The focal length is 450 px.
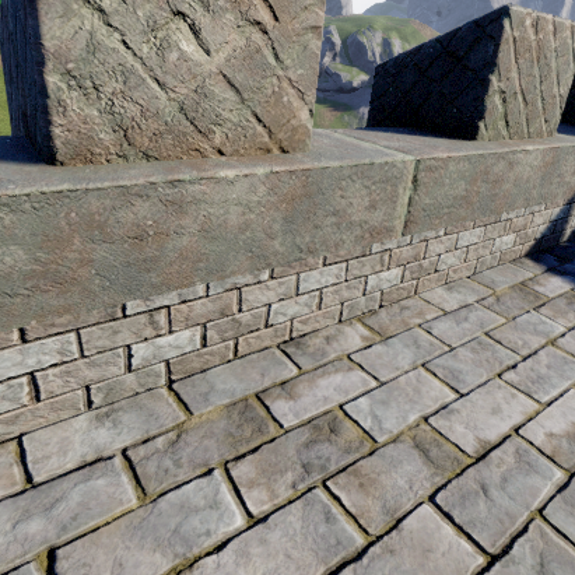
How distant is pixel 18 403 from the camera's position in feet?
6.26

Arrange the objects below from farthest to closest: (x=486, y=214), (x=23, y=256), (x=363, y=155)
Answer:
(x=486, y=214)
(x=363, y=155)
(x=23, y=256)

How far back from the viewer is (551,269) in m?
4.01

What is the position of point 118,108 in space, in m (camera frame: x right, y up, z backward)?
(-0.71, 0.76, -1.82)

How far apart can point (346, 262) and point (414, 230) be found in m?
0.60

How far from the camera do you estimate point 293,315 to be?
264cm

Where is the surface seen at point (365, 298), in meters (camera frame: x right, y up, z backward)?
(0.53, -0.06, -2.99)

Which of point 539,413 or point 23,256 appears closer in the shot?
point 23,256

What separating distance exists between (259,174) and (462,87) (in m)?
2.27

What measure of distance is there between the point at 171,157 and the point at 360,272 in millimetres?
1364

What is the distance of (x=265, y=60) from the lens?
2085 mm

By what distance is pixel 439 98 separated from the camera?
354cm

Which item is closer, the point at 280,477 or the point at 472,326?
the point at 280,477

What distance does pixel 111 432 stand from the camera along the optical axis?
79.4 inches

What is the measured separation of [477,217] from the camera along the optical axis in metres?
3.36

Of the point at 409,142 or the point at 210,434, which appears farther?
the point at 409,142

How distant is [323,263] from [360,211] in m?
0.37

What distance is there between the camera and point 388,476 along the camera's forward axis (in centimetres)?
197

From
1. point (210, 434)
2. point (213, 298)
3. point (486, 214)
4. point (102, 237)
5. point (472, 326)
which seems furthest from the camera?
point (486, 214)

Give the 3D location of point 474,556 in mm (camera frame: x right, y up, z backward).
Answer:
(672, -942, -1701)

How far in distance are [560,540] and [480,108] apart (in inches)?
111

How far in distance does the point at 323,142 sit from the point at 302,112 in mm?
484

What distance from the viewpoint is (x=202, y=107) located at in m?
2.02
